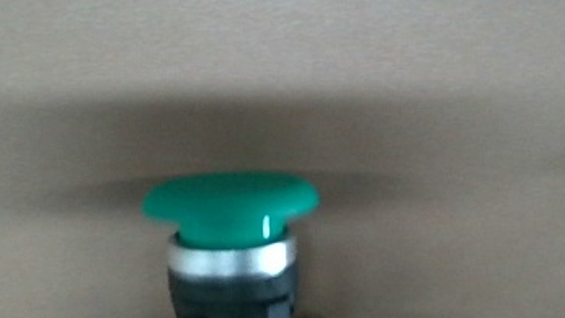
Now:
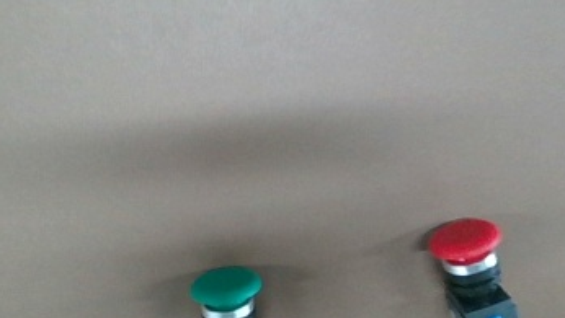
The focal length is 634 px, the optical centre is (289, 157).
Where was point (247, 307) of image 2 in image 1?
[278, 250]
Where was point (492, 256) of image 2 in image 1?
out of view
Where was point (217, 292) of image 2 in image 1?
[210, 207]
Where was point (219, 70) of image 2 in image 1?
out of view
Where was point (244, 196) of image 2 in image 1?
[292, 0]
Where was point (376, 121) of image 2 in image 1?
out of view
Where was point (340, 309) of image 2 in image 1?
[481, 285]
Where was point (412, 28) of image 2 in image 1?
out of view
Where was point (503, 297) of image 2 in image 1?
out of view
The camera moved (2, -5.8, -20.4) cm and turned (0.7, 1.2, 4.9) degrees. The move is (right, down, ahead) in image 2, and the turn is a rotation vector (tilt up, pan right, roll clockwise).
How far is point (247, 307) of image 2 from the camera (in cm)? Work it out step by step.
In image 1: (278, 250)
Lens distortion: small
With the camera's turn undone = (278, 250) rotated by (-0.7, -1.2, -4.9) degrees = (273, 259)
Parallax in y = 259 − 307 = -48 px
Pixels from centre = 259 − 157 = 102 px
Depth = (focal length × move down − pixels from centre × move ahead) ÷ parallax = (634 × (-5.8) − 102 × (-20.4)) ÷ (-48) = (-3677.2 − (-2080.8)) ÷ (-48) = -1596.4 ÷ (-48) = 33.3 cm
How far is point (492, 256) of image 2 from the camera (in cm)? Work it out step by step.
In image 1: out of view, so can't triangulate
Depth ≈ 33.8 cm
